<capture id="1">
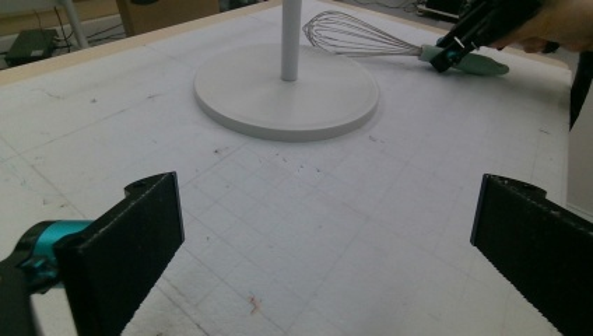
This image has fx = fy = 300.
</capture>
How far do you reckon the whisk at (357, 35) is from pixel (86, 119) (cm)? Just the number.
41.7
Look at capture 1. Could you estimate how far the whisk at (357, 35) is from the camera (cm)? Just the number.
51.1
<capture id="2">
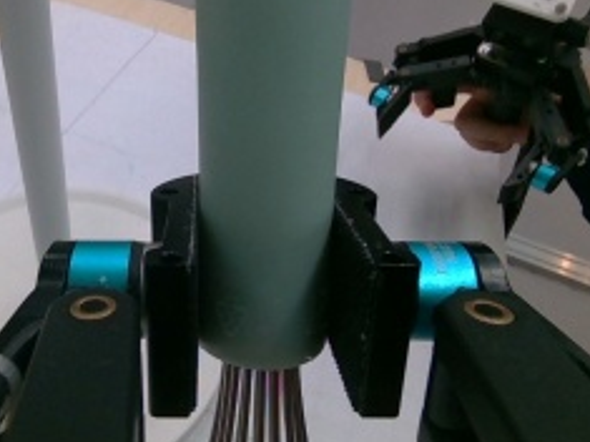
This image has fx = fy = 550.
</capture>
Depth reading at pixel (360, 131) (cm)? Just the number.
54.1
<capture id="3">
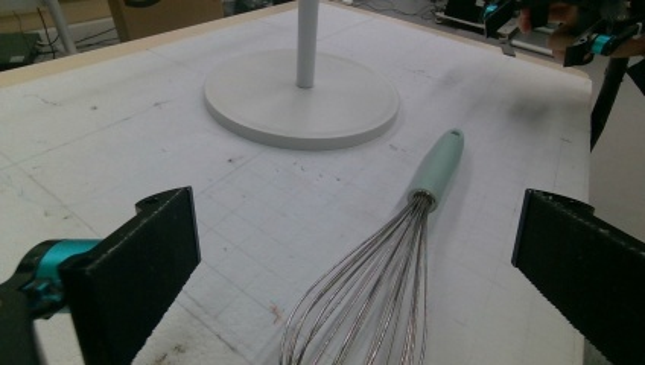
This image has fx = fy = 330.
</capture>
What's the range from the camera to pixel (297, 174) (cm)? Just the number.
26.5
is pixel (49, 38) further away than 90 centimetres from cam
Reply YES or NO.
YES.
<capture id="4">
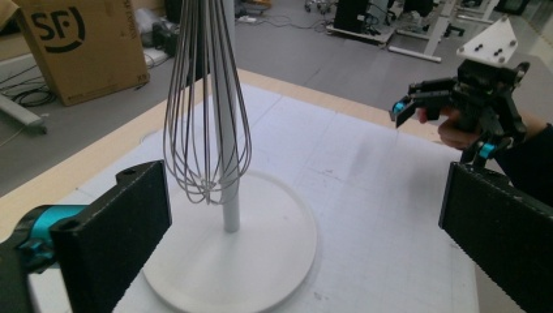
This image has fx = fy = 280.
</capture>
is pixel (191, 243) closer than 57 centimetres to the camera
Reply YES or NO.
YES.
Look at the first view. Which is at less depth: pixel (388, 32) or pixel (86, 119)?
pixel (86, 119)
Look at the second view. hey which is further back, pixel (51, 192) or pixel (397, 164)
pixel (397, 164)
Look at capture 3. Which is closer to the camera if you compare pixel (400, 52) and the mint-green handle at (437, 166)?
mint-green handle at (437, 166)
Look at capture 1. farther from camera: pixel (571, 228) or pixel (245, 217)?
pixel (245, 217)
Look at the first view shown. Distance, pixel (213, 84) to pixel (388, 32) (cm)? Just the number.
35.7
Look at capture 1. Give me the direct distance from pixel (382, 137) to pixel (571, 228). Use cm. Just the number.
23.7
